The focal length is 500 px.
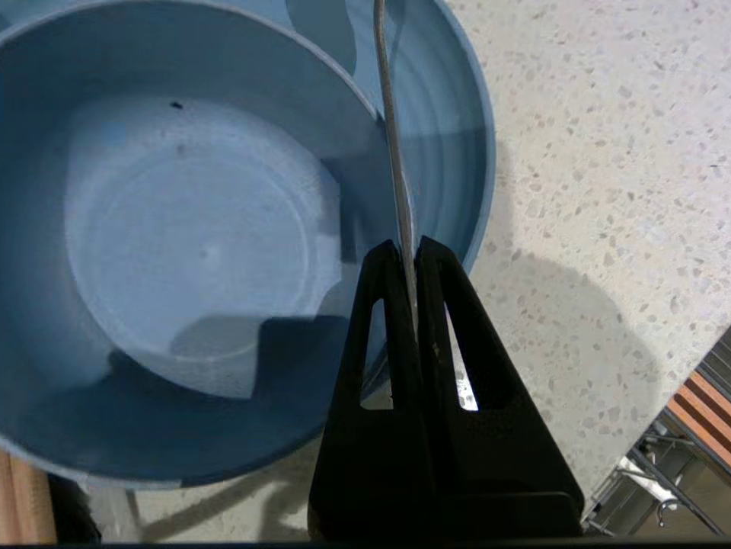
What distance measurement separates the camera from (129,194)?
0.565 feet

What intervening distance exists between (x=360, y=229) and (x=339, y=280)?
0.062 feet

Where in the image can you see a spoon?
(394,137)

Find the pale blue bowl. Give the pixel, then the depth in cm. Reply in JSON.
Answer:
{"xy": [132, 245], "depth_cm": 17.1}

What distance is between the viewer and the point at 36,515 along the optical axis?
0.130 meters

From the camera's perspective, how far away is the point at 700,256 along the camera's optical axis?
0.575ft

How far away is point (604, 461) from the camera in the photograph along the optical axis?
16.0 centimetres

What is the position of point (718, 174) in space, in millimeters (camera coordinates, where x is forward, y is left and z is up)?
(183, -132, 37)

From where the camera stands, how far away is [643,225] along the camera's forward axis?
0.179m

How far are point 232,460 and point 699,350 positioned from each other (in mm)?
157

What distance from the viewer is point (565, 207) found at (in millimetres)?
181

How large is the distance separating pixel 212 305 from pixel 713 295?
175 mm

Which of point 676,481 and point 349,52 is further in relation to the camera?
point 676,481

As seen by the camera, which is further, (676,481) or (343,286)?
(676,481)

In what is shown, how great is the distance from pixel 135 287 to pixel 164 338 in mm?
21

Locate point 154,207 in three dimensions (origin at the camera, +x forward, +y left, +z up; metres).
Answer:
(0.172, 0.073, 0.023)

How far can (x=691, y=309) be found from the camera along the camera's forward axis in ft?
0.560

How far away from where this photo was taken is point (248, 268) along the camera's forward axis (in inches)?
6.77

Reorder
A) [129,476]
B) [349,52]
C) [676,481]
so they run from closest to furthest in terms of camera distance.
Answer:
[129,476]
[349,52]
[676,481]

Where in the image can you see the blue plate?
(464,129)
